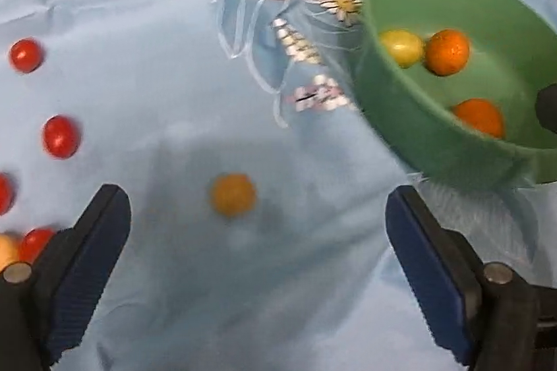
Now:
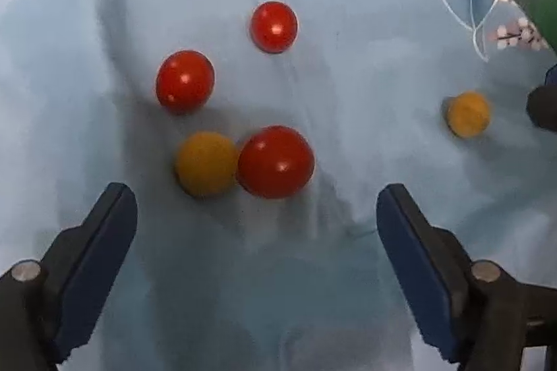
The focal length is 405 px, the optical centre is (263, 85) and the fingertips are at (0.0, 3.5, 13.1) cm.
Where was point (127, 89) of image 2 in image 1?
out of view
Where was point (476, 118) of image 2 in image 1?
[231, 202]
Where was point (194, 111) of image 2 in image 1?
out of view
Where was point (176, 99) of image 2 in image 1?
out of view
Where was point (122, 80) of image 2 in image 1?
out of view
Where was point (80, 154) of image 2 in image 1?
out of view
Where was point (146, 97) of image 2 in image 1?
out of view
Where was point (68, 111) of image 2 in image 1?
out of view
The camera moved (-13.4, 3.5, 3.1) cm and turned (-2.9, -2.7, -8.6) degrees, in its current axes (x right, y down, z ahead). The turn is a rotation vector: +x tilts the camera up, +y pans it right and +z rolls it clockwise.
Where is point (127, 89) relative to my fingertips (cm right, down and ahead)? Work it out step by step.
Same point in image 1: out of view, so can't triangulate
Depth by eye: about 16.3 cm
Right of the camera: about -5.7 cm
Down from the camera: about 0.2 cm
From the fingertips = (right, down, depth) - fingertips = (-5.7, 0.2, 16.3) - (0.0, 3.5, 13.1) = (-5.7, -3.3, 3.2) cm
Is that point where the fingertips would close? no
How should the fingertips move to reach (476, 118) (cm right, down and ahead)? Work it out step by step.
Same point in image 1: (231, 202)
Lens distortion: too large to triangulate
Depth by eye: about 20.1 cm
Right of the camera: about 11.8 cm
Down from the camera: about 1.8 cm
From the fingertips = (right, down, depth) - fingertips = (11.8, 1.8, 20.1) - (0.0, 3.5, 13.1) = (11.8, -1.7, 7.0) cm
Is that point where the fingertips would close? no
